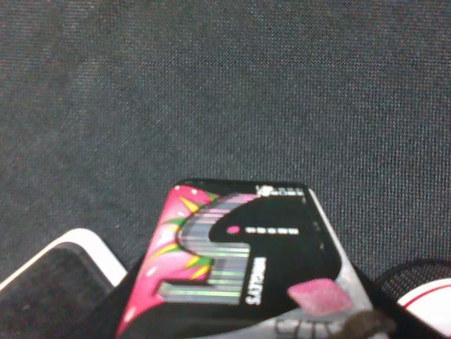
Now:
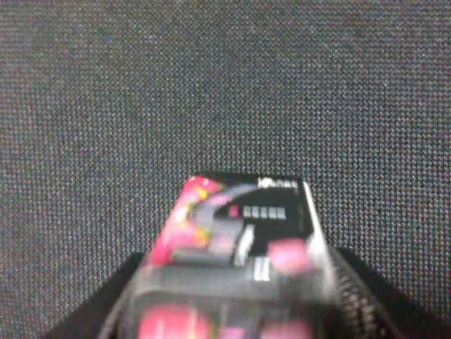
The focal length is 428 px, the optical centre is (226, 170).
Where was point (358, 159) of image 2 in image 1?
[396, 105]
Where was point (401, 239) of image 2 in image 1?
[422, 160]
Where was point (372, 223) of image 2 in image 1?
[403, 149]
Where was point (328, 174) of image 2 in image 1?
[375, 114]
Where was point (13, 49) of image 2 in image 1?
[160, 21]
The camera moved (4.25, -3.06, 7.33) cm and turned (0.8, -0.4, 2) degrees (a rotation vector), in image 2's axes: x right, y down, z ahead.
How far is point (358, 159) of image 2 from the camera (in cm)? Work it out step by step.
In image 1: (396, 105)
Lens distortion: small
Without the rotation = (396, 105) rotated by (-0.8, 0.4, -2) degrees = (397, 105)
Shift in y = 105 - 159 = -54 px
Pixels from centre = 105 - 170 = -65 px
Depth = (focal length * move down - pixels from centre * move ahead) / shift = (428 * (-3.06) - (-65) * 7.33) / (-54) = (-1309.68 - (-476.45)) / (-54) = -833.23 / (-54) = 15.4 cm
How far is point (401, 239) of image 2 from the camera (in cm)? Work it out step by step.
In image 1: (422, 160)
Lens distortion: small
Without the rotation = (422, 160) rotated by (-0.8, 0.4, -2) degrees = (425, 159)
Shift in y = 159 - 239 = -80 px
Pixels from centre = 159 - 170 = -11 px
Depth = (focal length * move down - pixels from centre * move ahead) / shift = (428 * (-3.06) - (-11) * 7.33) / (-80) = (-1309.68 - (-80.63)) / (-80) = -1229.05 / (-80) = 15.4 cm
